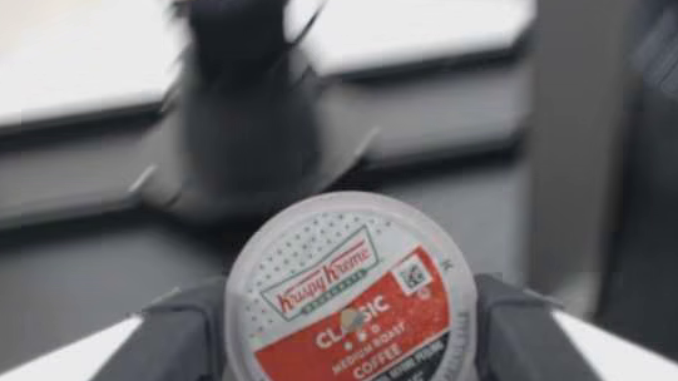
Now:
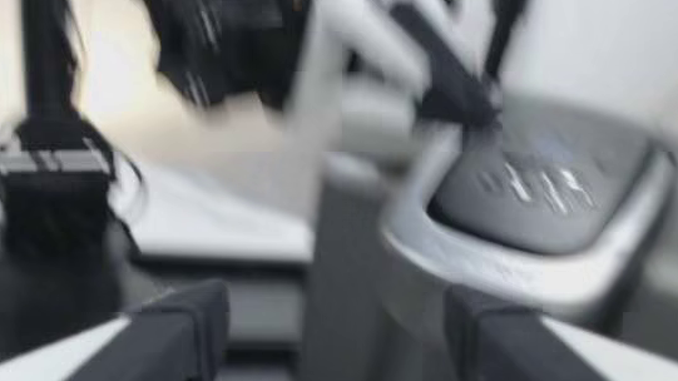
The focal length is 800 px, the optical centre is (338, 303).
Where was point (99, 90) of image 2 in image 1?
out of view
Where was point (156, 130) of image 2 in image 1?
out of view
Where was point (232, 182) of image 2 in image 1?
out of view
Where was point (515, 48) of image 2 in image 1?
out of view
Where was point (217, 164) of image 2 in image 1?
out of view
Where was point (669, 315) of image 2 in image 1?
out of view
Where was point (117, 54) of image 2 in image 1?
out of view
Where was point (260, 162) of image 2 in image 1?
out of view
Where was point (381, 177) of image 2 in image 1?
out of view
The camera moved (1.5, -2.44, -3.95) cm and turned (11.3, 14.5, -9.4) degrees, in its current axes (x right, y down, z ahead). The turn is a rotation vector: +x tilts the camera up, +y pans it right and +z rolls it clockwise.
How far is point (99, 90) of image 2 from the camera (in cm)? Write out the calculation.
Same point in image 1: out of view, so can't triangulate
Depth by eye ≈ 97.3 cm
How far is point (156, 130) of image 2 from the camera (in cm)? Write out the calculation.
Same point in image 1: out of view, so can't triangulate
Depth by eye ≈ 98.8 cm
